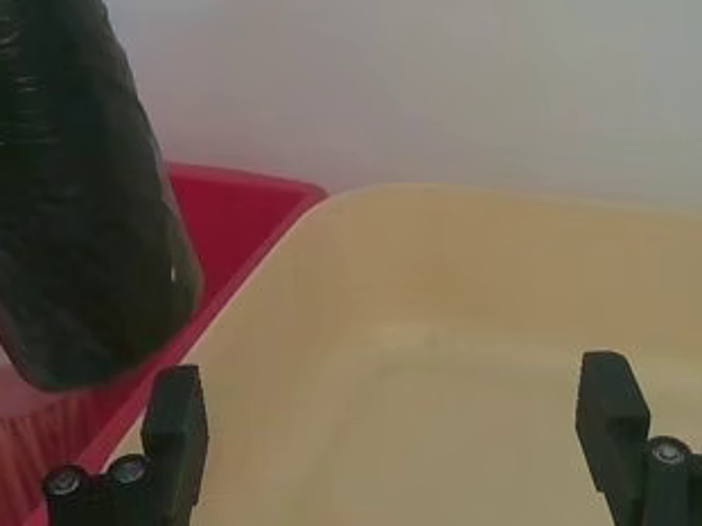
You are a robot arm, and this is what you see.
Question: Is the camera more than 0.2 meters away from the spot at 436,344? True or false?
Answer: true

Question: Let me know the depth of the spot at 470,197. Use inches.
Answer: 15.6 inches

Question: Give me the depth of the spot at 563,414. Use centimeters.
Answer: 38.4 centimeters

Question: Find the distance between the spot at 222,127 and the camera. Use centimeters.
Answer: 46.2 centimeters

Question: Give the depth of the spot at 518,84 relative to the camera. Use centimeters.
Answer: 39.8 centimeters

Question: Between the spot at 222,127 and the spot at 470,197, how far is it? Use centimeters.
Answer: 14.3 centimeters

